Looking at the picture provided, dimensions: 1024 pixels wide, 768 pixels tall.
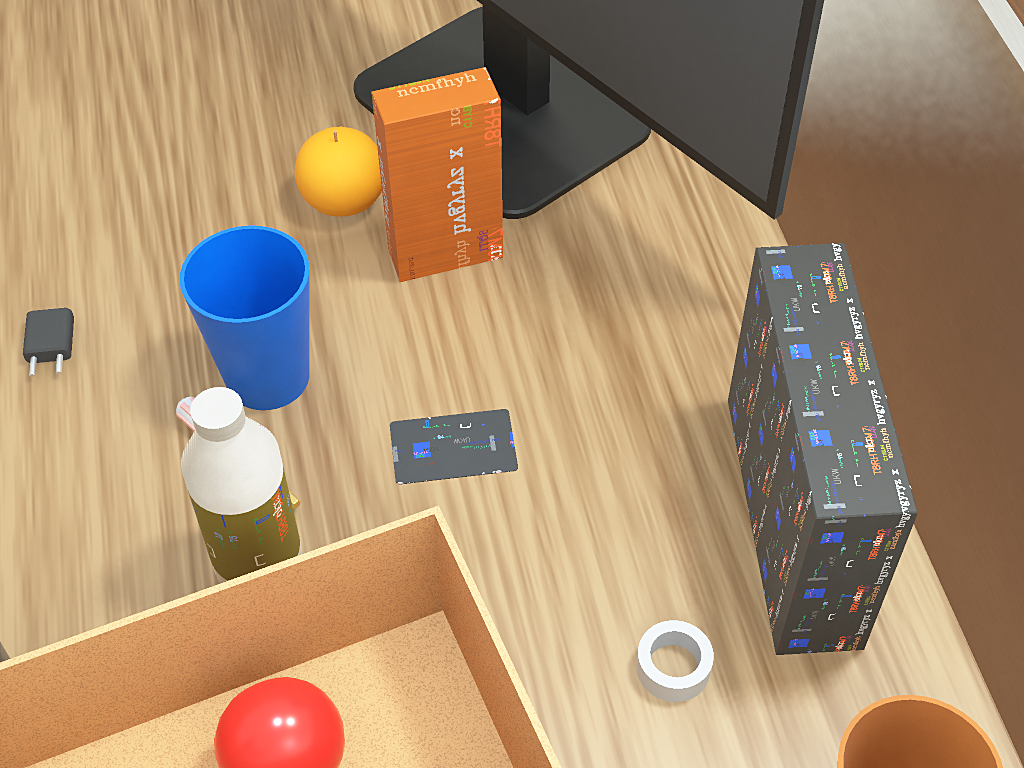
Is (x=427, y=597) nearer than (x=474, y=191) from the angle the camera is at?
Yes

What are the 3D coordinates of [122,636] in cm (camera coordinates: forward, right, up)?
(83.8, -22.0, -14.2)

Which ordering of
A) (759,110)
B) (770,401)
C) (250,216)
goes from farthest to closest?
(250,216) → (759,110) → (770,401)

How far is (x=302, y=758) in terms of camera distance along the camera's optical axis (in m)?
0.840

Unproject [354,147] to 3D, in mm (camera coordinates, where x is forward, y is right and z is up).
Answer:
(1142, -121, 182)

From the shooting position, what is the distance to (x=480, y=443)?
3.444 ft

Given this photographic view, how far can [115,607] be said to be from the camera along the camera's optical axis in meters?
0.973

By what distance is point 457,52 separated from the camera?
4.233 feet

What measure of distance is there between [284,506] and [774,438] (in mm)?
307

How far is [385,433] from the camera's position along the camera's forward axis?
1.057 meters

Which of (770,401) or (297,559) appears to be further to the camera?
(770,401)

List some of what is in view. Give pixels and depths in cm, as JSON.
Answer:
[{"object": "bottle", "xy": [237, 487], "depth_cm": 88.1}, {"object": "box", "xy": [441, 172], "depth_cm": 106.5}]

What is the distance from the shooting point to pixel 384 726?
0.918 meters

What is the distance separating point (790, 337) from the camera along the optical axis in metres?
0.896

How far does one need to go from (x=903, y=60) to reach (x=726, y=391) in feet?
1.160

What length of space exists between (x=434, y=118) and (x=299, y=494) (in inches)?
10.84

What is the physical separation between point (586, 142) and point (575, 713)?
1.643 feet

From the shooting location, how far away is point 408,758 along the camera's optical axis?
0.905 m
